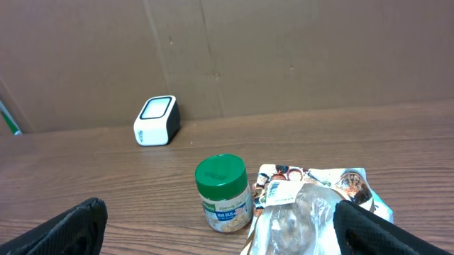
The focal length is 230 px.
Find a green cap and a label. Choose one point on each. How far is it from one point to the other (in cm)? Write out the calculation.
Green cap: pixel (221, 176), depth ≈ 27.8 cm
Label: pixel (228, 212), depth ≈ 28.3 cm
Difference across the image ≈ 4.7 cm
Depth difference = 28.3 - 27.8 = 0.5 cm
Total distance = sqrt(difference across the image^2 + depth difference^2) = sqrt(4.7^2 + 0.5^2) = 4.7 cm
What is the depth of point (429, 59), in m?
0.493
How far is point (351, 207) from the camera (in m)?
0.086
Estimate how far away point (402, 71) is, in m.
0.513
